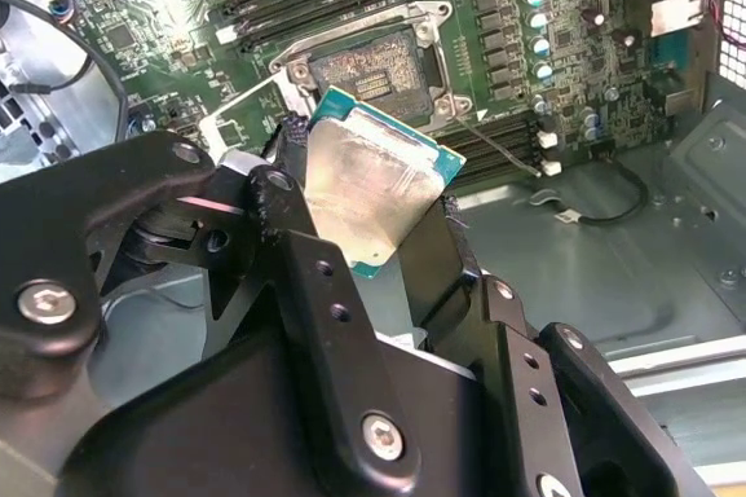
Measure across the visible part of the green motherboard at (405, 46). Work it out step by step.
True size ≈ 31.5 cm
Opposite edges: (97, 46), (688, 46)
Apparent size = 688 - 97 = 591 px
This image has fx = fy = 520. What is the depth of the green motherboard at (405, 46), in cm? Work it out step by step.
Depth = focal length · true size / apparent size = 520 · 31.5 / 591 = 27.7 cm
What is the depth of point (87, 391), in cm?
6.4
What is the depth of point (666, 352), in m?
0.202
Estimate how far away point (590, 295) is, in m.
0.247
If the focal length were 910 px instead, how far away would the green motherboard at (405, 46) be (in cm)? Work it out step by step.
Depth = focal length · true size / apparent size = 910 · 31.5 / 591 = 48.5 cm
